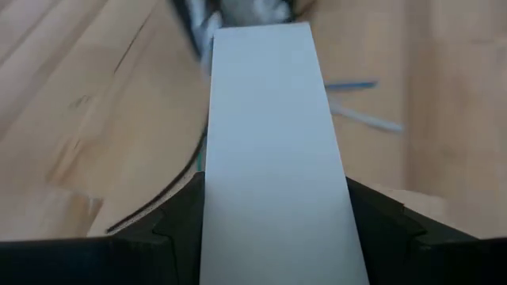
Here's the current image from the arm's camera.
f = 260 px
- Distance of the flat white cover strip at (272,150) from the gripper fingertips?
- About 2.1 cm
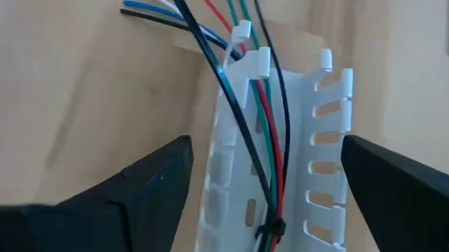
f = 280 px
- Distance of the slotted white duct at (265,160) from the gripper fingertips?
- About 3.0 cm
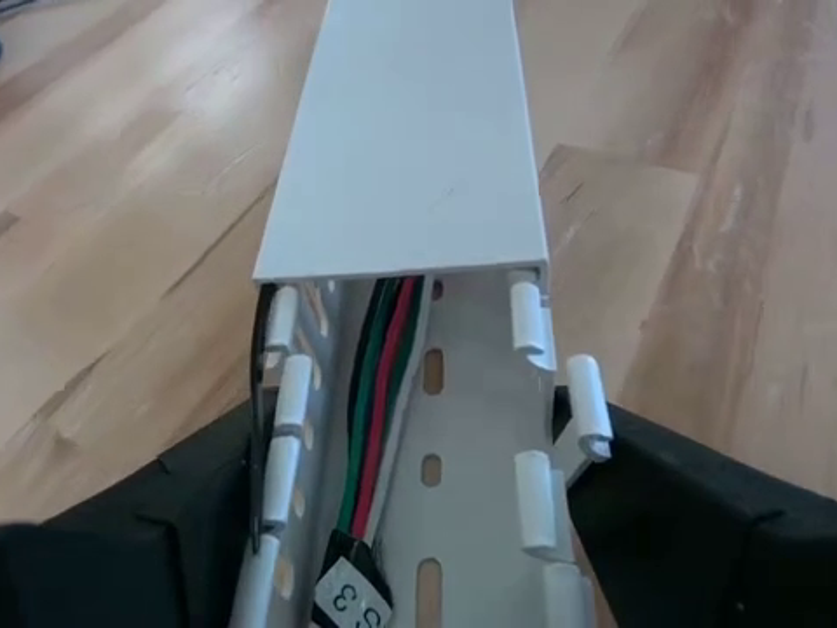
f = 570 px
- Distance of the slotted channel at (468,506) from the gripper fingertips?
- About 2.2 cm
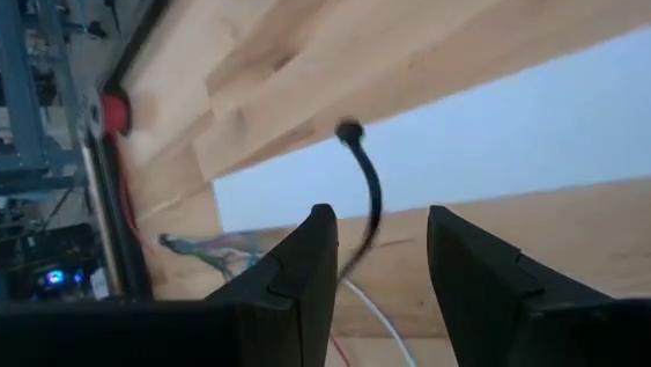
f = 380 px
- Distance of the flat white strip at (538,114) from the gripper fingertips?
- About 9.5 cm
